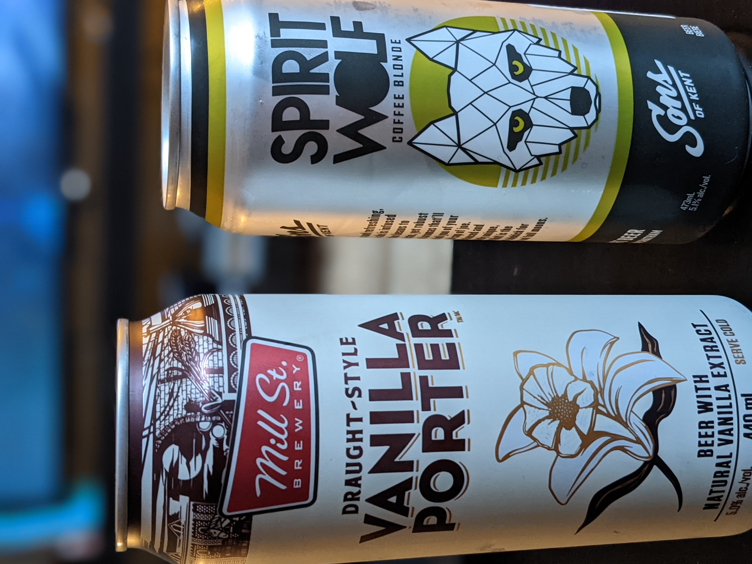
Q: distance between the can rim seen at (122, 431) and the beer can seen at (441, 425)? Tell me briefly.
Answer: Best guess: 0.077 metres.
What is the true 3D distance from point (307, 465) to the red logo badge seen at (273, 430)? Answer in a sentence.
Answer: I'd say 0.012 metres.
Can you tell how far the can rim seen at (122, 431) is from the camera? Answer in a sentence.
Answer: I'd estimate 0.291 metres.
